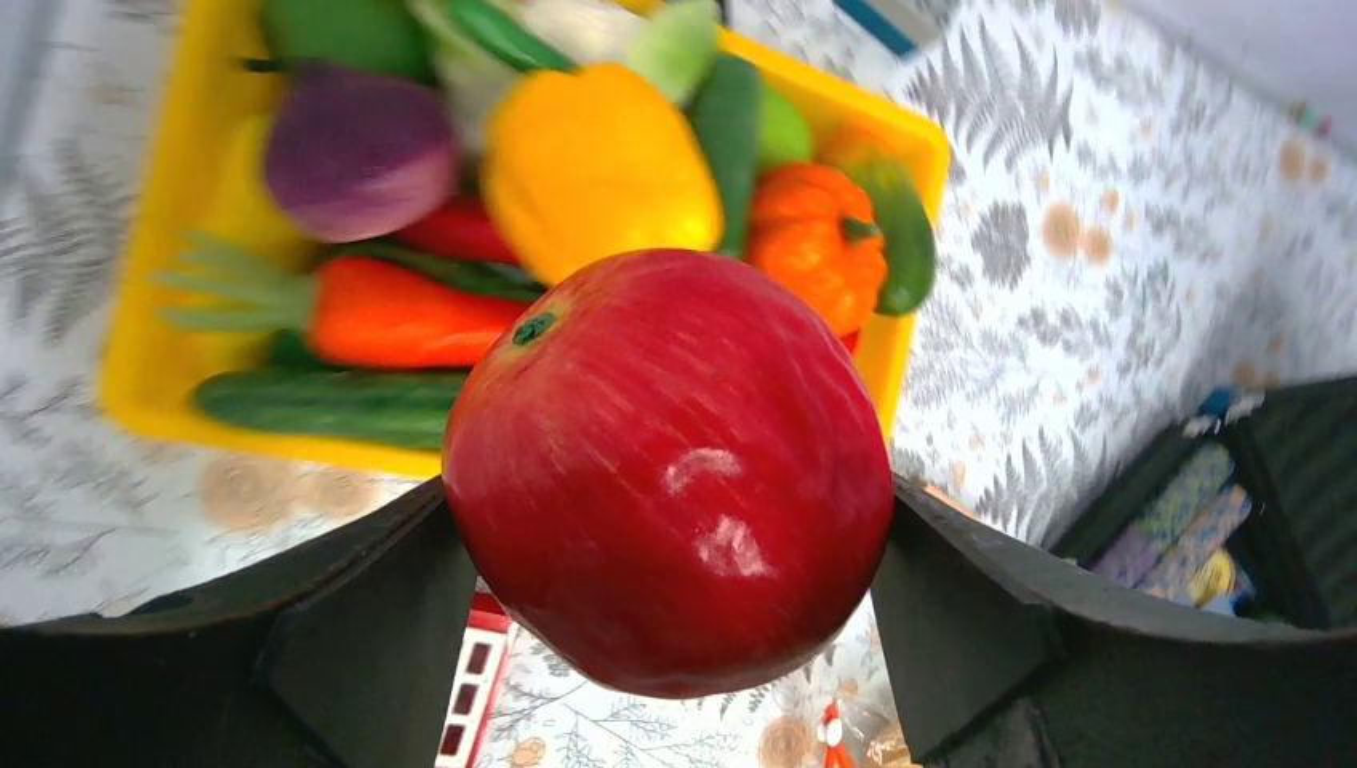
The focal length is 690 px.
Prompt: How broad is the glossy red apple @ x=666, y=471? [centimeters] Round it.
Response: about 7 centimeters

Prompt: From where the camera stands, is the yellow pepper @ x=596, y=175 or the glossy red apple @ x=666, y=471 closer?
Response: the glossy red apple

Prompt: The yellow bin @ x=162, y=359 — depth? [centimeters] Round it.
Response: about 27 centimeters

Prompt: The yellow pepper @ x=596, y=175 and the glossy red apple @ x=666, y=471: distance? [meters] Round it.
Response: about 0.16 meters

